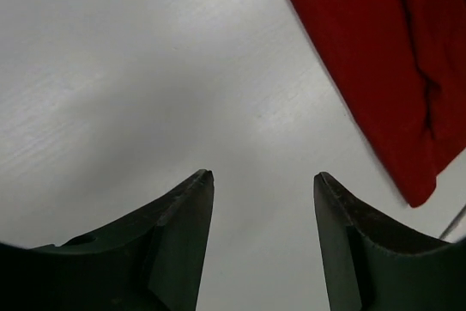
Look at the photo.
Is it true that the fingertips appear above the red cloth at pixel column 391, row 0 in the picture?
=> No
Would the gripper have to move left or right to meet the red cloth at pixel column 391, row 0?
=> Right
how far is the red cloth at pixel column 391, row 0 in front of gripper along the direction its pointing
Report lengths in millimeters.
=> 209 mm
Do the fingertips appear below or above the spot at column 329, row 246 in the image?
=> Above
